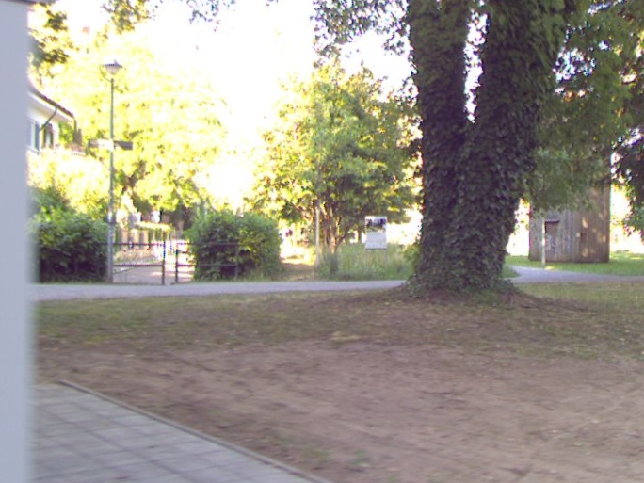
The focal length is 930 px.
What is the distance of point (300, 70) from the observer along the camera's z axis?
4506 centimetres

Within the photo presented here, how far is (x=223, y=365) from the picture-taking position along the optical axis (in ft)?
29.1

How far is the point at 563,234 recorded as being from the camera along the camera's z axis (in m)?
50.0

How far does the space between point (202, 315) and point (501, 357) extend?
4369 mm

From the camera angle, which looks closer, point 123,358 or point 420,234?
point 123,358

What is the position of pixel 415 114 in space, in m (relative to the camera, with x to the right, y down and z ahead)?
(1.45, -1.89, 14.50)

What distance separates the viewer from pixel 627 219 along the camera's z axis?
144 feet

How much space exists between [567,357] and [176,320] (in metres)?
4.90

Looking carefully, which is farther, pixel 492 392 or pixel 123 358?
pixel 123 358

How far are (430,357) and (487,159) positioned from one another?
4624mm

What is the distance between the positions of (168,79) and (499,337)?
6258 centimetres

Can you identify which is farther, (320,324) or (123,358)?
(320,324)

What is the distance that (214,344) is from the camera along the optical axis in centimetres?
992

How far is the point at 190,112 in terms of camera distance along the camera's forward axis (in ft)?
228

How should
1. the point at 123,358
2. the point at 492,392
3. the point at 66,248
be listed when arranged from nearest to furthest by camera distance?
the point at 492,392 < the point at 123,358 < the point at 66,248

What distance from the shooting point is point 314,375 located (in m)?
8.53

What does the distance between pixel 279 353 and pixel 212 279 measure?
39.6ft

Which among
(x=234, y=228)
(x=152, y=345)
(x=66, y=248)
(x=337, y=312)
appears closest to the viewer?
(x=152, y=345)

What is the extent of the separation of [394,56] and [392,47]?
1034mm

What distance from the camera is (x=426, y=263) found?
13.9m

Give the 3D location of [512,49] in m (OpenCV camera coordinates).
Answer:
(2.58, -2.51, 12.72)

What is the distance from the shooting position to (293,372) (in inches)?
338

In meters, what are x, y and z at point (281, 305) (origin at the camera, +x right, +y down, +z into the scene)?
(-0.58, 0.88, 13.24)
